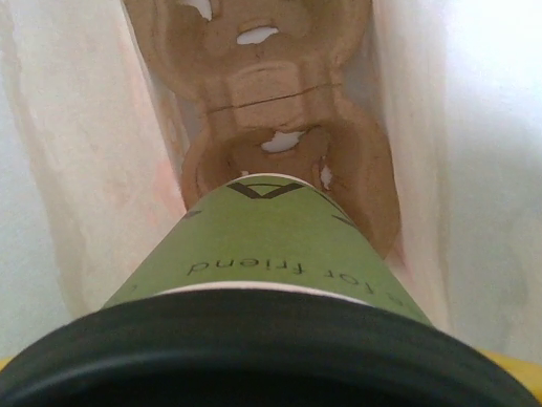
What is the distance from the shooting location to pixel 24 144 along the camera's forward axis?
0.745 ft

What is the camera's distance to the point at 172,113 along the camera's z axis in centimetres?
21.9

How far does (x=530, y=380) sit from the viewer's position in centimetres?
7.4

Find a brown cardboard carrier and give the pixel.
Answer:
[253,42]

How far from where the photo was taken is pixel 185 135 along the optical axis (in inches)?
8.76

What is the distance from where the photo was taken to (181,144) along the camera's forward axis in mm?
224

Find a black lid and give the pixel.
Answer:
(258, 378)

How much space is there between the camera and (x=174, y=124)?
221 mm

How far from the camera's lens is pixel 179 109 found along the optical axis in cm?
21.8

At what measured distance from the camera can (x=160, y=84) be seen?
21.4 centimetres

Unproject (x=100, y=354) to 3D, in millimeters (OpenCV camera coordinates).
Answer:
(-23, 20, 53)

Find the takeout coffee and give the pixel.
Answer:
(273, 247)

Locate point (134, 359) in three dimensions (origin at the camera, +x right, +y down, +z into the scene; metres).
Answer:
(-0.018, 0.021, 0.053)
